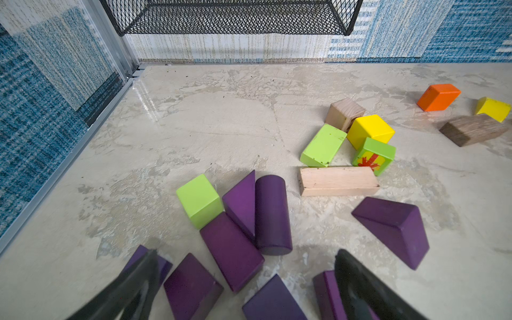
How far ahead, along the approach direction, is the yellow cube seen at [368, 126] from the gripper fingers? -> roughly 13.3 centimetres
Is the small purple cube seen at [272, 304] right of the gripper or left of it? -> right
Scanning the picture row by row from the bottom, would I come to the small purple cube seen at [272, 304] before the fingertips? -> yes
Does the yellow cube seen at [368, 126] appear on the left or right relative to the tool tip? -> right
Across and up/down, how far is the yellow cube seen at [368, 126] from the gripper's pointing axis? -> 13.8 centimetres right and 2.4 centimetres up
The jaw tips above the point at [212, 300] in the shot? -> yes
